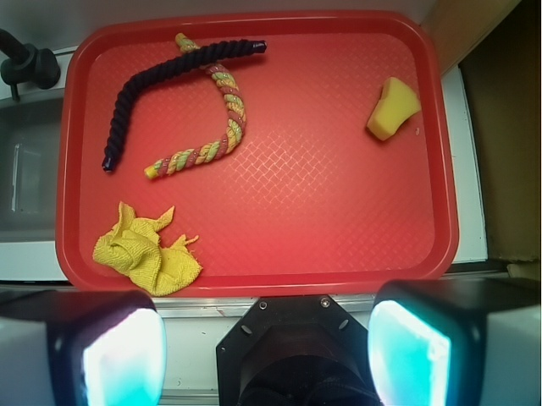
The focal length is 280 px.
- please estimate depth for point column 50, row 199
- 33.7 cm.
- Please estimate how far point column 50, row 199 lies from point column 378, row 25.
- 46.3 cm.
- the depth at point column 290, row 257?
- 31.2 cm.
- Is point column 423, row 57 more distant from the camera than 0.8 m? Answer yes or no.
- No.
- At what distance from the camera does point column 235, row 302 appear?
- 31.1 cm.
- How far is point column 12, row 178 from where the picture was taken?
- 34.2 cm.
